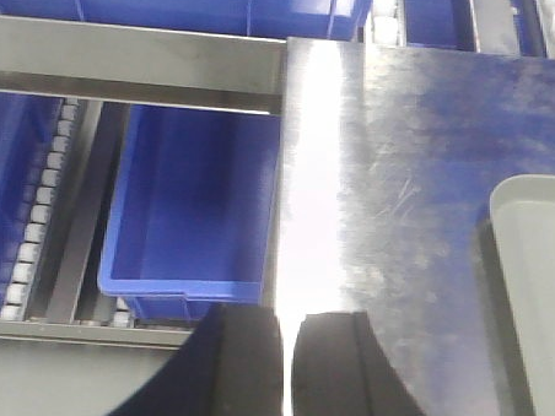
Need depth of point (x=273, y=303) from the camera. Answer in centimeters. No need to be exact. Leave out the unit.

34

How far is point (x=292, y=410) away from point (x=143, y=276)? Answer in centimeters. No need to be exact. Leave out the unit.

86

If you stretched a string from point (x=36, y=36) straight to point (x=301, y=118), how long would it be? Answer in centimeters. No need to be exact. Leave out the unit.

24

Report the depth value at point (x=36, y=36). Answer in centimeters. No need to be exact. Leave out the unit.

50

